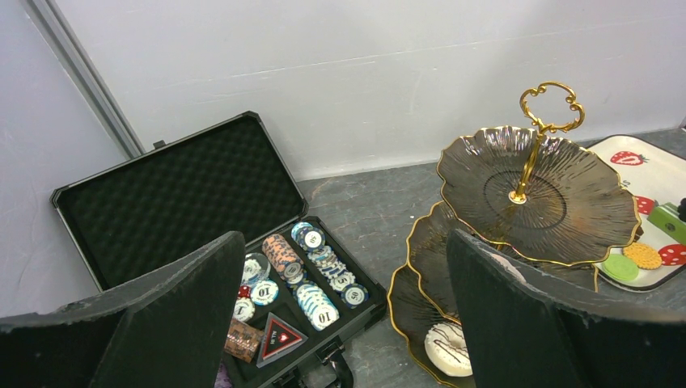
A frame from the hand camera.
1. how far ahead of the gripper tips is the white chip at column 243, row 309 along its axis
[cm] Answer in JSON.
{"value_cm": 10.4}
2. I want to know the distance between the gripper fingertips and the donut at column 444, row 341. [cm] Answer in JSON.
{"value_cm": 34.1}
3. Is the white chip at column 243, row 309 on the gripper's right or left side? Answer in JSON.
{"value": "left"}
